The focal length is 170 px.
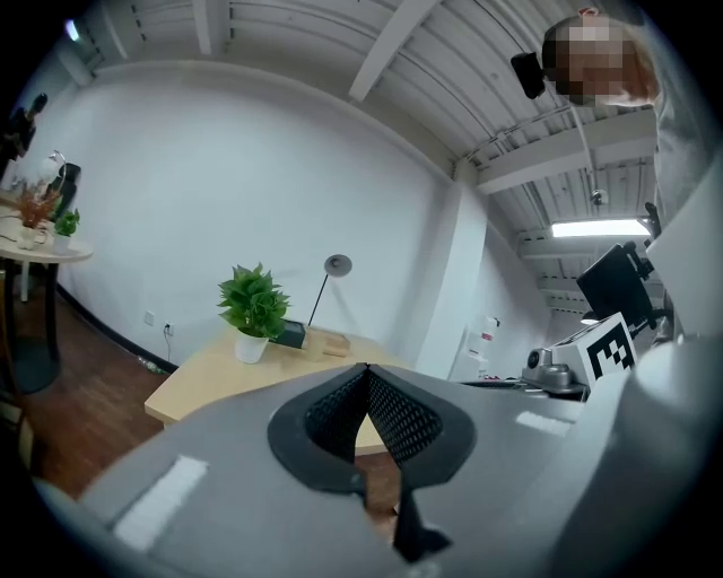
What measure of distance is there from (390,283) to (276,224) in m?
1.00

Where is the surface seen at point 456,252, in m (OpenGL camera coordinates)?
(0.837, 0.296, -1.427)

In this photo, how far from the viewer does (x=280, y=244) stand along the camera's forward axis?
1083 mm

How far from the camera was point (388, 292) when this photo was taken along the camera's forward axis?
1.43 metres

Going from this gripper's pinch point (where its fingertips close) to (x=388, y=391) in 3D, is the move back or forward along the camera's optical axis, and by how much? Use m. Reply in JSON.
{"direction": "back", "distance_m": 0.024}

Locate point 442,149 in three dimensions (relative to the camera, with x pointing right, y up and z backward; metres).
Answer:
(0.849, 1.489, -1.485)

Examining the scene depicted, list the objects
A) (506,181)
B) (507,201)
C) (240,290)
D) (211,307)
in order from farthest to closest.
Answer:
1. (507,201)
2. (506,181)
3. (211,307)
4. (240,290)

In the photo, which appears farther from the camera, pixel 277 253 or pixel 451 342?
pixel 451 342

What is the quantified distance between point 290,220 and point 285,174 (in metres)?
0.37

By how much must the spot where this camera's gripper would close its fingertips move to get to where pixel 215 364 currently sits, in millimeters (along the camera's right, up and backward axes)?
(-393, -152, -221)

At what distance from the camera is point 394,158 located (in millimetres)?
1382

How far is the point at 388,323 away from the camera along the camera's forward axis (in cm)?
143.8

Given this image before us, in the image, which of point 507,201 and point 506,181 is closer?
point 506,181

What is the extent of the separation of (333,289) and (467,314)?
1.28 meters

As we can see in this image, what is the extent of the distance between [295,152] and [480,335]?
7.876ft

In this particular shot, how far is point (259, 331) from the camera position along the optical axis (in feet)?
1.43

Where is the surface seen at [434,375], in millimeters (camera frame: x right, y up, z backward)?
(634, -831, -1385)

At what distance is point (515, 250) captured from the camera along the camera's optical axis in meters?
2.26

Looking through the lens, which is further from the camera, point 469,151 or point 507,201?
point 507,201

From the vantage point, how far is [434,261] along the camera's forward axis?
152.0cm

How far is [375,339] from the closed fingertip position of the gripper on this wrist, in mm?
1350

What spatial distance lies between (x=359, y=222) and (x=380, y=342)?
1.01m

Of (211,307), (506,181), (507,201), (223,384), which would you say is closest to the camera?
(223,384)

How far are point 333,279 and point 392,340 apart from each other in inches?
29.54

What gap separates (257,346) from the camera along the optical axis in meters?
0.42

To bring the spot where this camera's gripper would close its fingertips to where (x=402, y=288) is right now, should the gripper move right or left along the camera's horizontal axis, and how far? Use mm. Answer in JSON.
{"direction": "right", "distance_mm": 328}

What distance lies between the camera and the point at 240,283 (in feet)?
1.25
